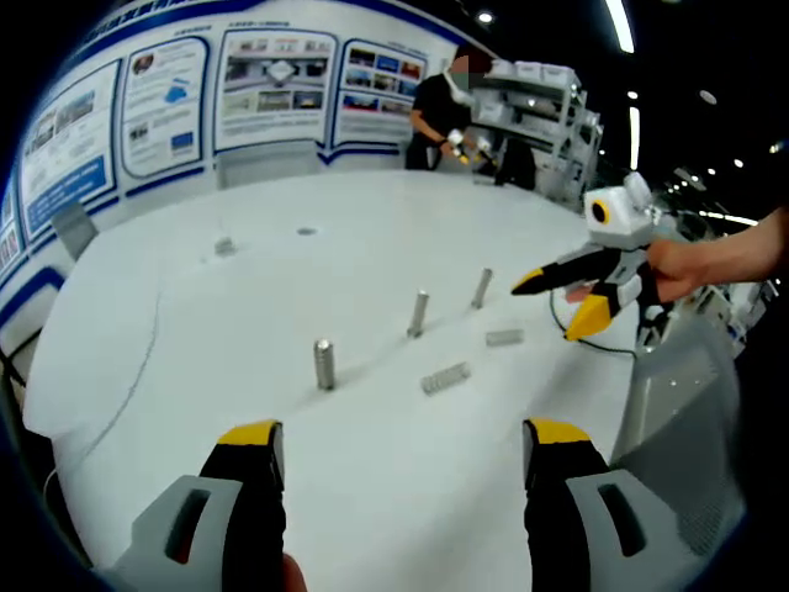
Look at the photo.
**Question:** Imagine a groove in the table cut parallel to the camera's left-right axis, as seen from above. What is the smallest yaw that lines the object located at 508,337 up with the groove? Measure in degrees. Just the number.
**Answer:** 9

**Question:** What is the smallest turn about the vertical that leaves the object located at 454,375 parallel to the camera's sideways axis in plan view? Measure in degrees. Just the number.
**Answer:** 24

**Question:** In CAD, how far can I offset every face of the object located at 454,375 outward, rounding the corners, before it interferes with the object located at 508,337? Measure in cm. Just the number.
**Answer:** 5.4

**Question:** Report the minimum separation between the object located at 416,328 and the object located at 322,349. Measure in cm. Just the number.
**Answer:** 10.3

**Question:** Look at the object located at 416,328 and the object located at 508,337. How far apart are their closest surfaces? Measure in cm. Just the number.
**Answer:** 7.8

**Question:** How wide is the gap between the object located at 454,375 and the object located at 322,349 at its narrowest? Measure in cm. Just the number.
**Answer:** 8.2

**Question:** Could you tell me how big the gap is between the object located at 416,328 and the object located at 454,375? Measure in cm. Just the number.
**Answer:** 5.6

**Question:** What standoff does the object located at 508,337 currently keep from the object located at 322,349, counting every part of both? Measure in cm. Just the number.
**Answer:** 17.9

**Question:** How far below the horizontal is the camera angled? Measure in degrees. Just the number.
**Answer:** 36

